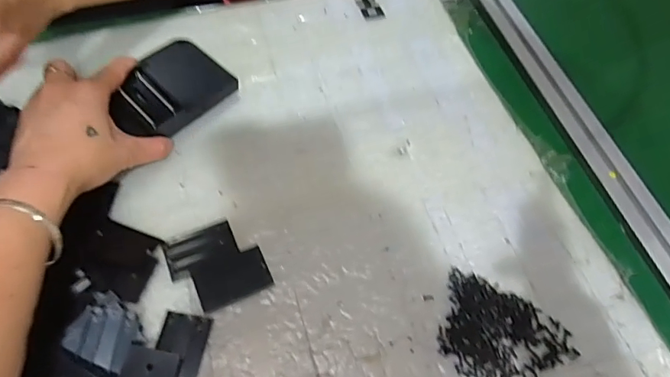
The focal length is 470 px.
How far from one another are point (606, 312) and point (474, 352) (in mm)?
115

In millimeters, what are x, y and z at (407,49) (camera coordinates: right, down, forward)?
(80, -154, 511)

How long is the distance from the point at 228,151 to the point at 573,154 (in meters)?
0.332

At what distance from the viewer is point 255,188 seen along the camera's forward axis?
405 millimetres

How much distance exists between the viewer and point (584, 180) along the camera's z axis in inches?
17.44

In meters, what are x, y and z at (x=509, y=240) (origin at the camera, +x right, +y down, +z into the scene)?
(0.146, 0.043, 0.396)

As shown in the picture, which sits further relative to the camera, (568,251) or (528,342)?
(568,251)

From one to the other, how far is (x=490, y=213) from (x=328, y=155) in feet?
0.500

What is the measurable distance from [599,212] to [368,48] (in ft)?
0.914

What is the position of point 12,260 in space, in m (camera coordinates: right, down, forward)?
(-0.182, 0.040, 0.261)

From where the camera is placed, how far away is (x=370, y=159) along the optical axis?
0.431 metres

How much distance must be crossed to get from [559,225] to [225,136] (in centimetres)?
30.7

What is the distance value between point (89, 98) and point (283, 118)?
0.552ft

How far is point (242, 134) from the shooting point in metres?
0.430

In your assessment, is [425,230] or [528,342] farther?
[425,230]

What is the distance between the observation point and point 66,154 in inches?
12.36

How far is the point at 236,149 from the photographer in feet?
1.389

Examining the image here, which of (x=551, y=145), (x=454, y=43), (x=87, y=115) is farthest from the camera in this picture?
(x=454, y=43)

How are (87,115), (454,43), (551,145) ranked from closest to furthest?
(87,115) < (551,145) < (454,43)

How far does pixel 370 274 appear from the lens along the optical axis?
1.230 feet

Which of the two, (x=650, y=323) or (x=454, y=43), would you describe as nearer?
(x=650, y=323)

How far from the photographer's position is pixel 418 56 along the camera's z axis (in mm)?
505

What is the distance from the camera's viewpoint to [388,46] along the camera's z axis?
51.0 centimetres
